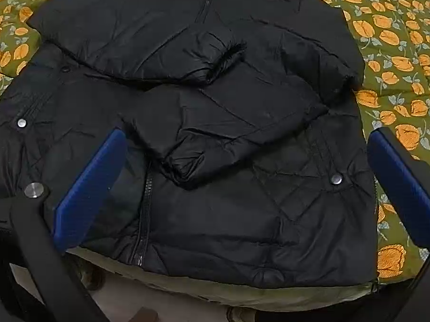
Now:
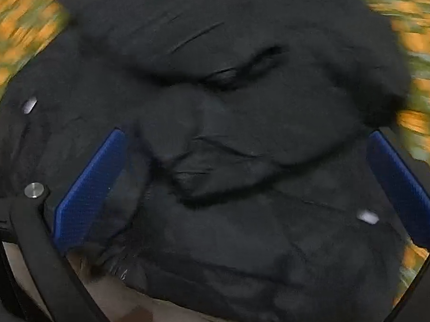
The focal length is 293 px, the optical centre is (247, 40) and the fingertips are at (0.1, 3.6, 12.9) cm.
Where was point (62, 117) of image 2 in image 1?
[55, 131]
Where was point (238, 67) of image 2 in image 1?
[208, 66]
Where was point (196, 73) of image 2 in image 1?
[172, 75]
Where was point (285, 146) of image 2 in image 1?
[258, 128]
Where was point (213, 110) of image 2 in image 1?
[194, 104]
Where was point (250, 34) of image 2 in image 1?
[214, 36]
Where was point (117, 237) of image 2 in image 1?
[127, 228]
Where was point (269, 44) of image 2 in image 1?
[232, 43]
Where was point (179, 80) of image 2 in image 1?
[159, 83]
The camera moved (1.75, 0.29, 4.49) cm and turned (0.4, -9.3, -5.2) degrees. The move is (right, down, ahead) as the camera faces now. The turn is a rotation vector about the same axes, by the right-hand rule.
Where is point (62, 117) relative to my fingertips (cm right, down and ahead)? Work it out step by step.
Match in image 1: (55, 131)
Lens distortion: too large to triangulate
Depth ≈ 25.9 cm
Right of the camera ≈ -19.7 cm
Down from the camera ≈ 8.2 cm
From the fingertips = (right, down, depth) - fingertips = (-19.7, 8.2, 25.9) - (0.1, 3.6, 12.9) = (-19.8, 4.6, 13.0) cm
Between the fingers? no
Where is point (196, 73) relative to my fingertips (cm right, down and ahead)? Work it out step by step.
Match in image 1: (172, 75)
Lens distortion: small
With the camera's turn undone = (172, 75) rotated by (-0.4, 9.3, 5.2) degrees = (218, 71)
Disparity in x = 218 - 196 = 22 px
Pixels from centre = 218 - 247 = -29 px
Depth = (focal length · move right - pixels from centre · move ahead) / disparity = (293 · 1.75 - (-29) · 4.49) / 22 = (512.75 - (-130.21)) / 22 = 642.96 / 22 = 29.2 cm
Right of the camera = (x - centre x) · depth / focal length = (196 - 247) · 29.2 / 293 = -5.1 cm
Down from the camera = (y - centre y) · depth / focal length = (73 - 40) · 29.2 / 293 = 3.3 cm
From the fingertips = (right, down, depth) - fingertips = (-5.1, 3.3, 29.2) - (0.1, 3.6, 12.9) = (-5.2, -0.3, 16.3) cm
Between the fingers? no
